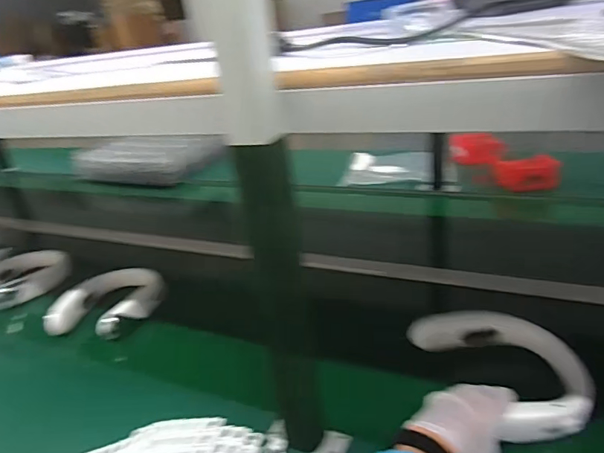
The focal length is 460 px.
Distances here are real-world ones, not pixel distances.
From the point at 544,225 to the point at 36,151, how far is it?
1.961 metres

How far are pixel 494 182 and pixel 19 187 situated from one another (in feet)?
6.424

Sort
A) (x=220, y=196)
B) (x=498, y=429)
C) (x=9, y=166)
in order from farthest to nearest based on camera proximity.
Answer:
(x=9, y=166) → (x=220, y=196) → (x=498, y=429)

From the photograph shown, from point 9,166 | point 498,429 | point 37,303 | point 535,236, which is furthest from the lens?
point 9,166

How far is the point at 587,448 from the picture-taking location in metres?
1.051

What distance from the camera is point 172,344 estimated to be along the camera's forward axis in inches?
33.97

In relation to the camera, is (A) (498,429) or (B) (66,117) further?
(B) (66,117)

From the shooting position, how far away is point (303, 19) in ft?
5.619

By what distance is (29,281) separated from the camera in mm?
1042

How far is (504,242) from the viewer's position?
128.6 centimetres

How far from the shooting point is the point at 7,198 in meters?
2.213

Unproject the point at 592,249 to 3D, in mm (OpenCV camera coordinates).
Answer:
(682, 54, 1088)

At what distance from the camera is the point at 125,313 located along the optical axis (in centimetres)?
86.7

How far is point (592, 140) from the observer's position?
1.514m

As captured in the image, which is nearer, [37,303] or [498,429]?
[498,429]

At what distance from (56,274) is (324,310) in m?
0.750

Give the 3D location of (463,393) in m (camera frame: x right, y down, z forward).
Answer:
(0.183, 0.190, 0.520)

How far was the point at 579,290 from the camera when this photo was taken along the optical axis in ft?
3.450

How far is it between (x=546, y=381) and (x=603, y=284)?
542 millimetres

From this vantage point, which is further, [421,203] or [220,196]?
[220,196]

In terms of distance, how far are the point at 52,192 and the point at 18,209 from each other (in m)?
0.234

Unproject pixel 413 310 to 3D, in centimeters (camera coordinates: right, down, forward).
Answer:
(31.5, 23.6, 129.2)

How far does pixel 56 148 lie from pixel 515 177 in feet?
5.867
